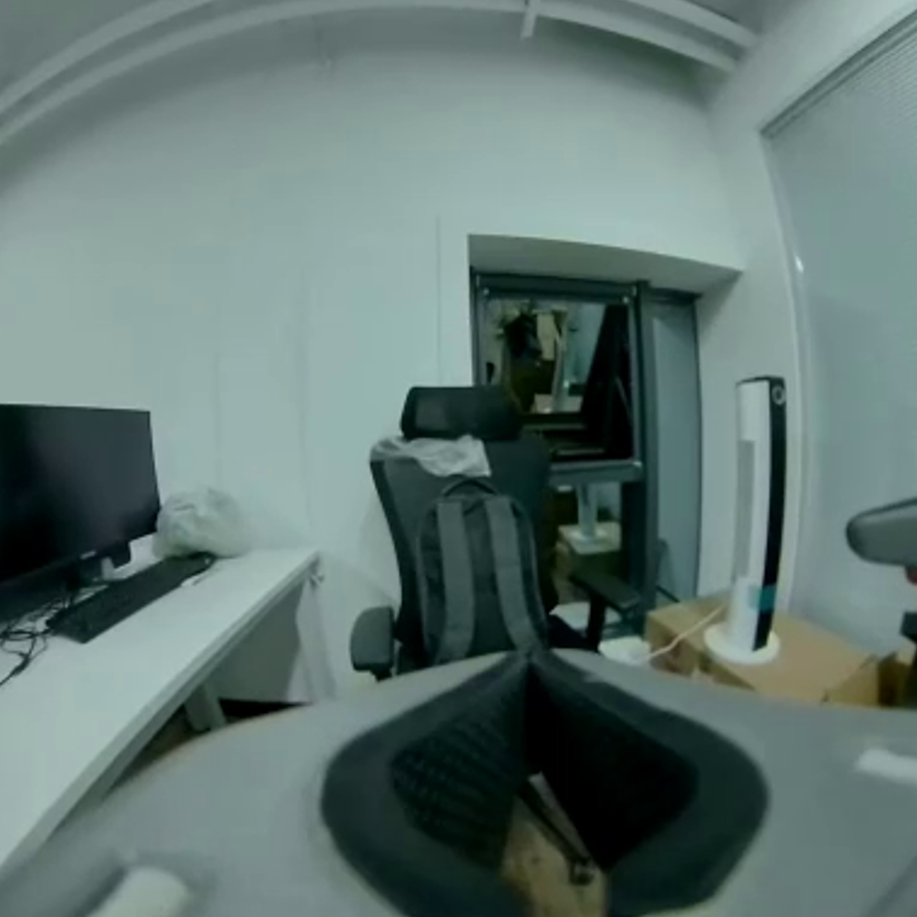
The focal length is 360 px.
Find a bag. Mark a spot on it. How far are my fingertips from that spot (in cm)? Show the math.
Where the fingertips would meet: pixel (536, 644), depth ≈ 11.0 cm
Bag: pixel (477, 555), depth ≈ 84.7 cm
Ahead = object depth − fingertip depth = 84.7 − 11.0 = 73.7 cm
Right of the fingertips ≈ -8.7 cm
Down from the fingertips ≈ 13.3 cm
Distance = √(ahead² + right² + down²) = √(73.7² + (-8.7)² + 13.3²) = 75.4 cm
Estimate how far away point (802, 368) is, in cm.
125.6
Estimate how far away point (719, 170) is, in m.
1.388
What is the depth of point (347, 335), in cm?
122.4
